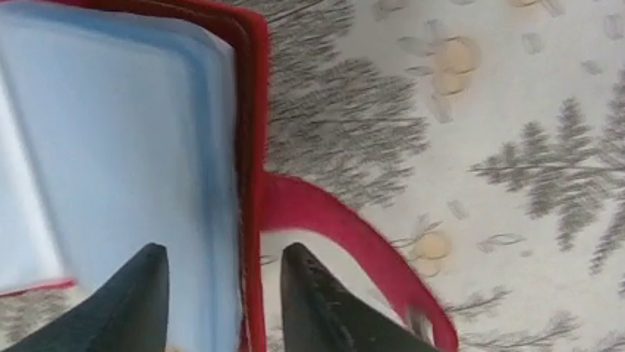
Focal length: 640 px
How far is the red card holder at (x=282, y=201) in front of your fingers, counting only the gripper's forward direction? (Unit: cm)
3.6
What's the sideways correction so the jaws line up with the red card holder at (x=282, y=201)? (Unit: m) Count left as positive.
-0.018
